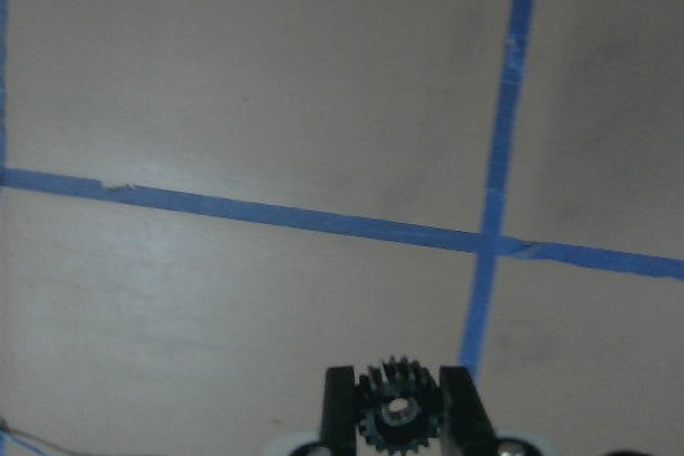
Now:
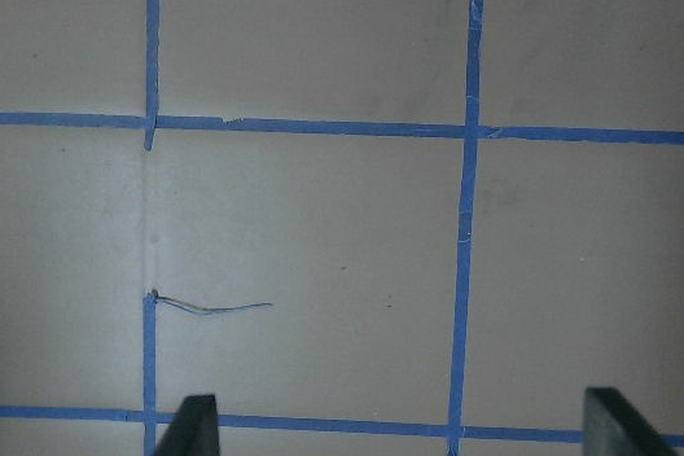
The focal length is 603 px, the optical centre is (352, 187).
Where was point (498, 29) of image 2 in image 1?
[550, 86]
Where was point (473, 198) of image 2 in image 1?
[479, 344]
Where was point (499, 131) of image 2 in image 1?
[533, 248]
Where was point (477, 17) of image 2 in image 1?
[518, 63]
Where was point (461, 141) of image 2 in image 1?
[472, 258]
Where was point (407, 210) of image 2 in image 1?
[375, 350]
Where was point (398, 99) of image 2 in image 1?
[376, 181]
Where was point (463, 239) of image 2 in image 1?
hidden
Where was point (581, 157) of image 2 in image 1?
[658, 301]
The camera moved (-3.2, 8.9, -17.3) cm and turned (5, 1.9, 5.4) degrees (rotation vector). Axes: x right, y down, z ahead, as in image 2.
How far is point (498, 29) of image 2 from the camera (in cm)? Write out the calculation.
Match in image 1: (550, 86)
Lens distortion: small
With the camera's turn undone = (550, 86) rotated by (-5, -1.9, -5.4) degrees = (518, 123)
Shift in y = 123 − 29 = 94 px
Pixels from centre = 123 − 187 = -64 px
Depth = (focal length × move down − pixels from centre × move ahead) ÷ shift = (603 × 8.9 − (-64) × (-17.3)) ÷ 94 = (5366.7 − 1107.2) ÷ 94 = 4259.5 ÷ 94 = 45.3 cm
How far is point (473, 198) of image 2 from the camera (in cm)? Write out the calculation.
Match in image 1: (479, 344)
Lens distortion: small
With the camera's turn undone = (479, 344) rotated by (-5, -1.9, -5.4) degrees = (478, 388)
Shift in y = 388 − 198 = 190 px
Pixels from centre = 388 − 187 = 201 px
Depth = (focal length × move down − pixels from centre × move ahead) ÷ shift = (603 × 8.9 − 201 × (-17.3)) ÷ 190 = (5366.7 − (-3477.3)) ÷ 190 = 8844 ÷ 190 = 46.5 cm
